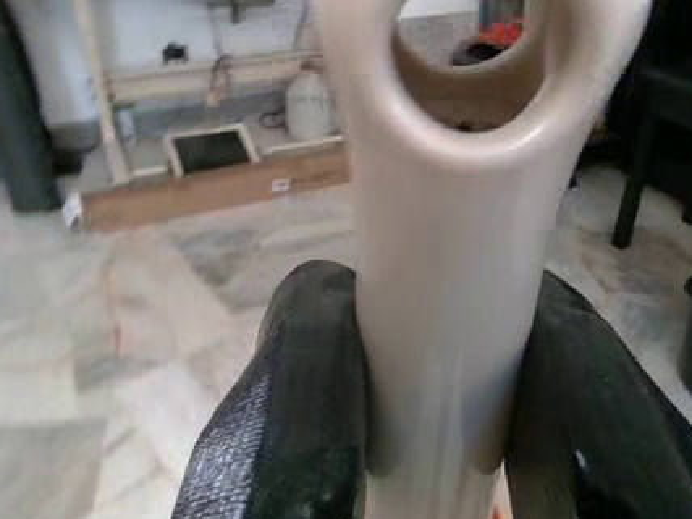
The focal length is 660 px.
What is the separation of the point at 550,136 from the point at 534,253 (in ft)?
0.042

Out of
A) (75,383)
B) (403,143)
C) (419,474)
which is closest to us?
(403,143)

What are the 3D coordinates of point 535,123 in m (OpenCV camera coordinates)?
(0.018, -0.013, 0.059)

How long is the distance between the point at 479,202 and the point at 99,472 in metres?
1.122

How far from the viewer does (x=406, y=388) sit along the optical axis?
0.248ft

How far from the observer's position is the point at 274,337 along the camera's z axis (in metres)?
0.076

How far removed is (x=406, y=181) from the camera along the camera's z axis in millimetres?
61

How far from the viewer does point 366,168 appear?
63 mm

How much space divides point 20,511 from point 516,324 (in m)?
1.119

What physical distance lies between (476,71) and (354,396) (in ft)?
0.123

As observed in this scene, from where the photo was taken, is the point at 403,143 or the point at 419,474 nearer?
the point at 403,143

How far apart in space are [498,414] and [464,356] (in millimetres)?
13

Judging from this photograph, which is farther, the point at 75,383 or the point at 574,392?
the point at 75,383

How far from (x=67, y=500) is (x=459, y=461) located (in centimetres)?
108.2

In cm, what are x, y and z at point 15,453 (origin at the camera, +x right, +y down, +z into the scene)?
(-53.0, 31.2, 108.5)

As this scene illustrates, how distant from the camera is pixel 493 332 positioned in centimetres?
7.0

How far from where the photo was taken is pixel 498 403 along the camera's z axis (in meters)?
0.078

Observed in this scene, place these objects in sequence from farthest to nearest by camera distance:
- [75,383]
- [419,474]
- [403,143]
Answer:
[75,383] → [419,474] → [403,143]

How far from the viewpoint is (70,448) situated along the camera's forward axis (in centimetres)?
109.1

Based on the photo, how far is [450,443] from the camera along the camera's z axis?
0.080 meters

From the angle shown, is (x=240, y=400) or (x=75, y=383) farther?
(x=75, y=383)

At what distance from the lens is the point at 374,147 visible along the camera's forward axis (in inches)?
2.38

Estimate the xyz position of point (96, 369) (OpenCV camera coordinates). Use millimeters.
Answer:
(-461, 204, 1244)
